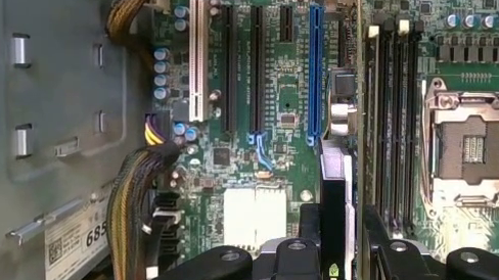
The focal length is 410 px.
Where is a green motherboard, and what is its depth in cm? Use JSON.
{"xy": [280, 16], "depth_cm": 28.4}
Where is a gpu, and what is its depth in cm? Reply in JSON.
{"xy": [334, 185], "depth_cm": 13.5}
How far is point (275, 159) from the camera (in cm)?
29.1
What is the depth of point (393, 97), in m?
0.287
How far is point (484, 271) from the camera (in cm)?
9.9
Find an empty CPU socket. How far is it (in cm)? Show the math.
Location: (473, 141)
Edges: (473, 205), (476, 92)
Apparent size = sqrt((476 - 473)^2 + (205 - 92)^2) = 113 px
Physical size ≈ 8.2 cm
Distance from the camera = focal length * physical size / apparent size = 410 * 8.2 / 113 = 29.8 cm
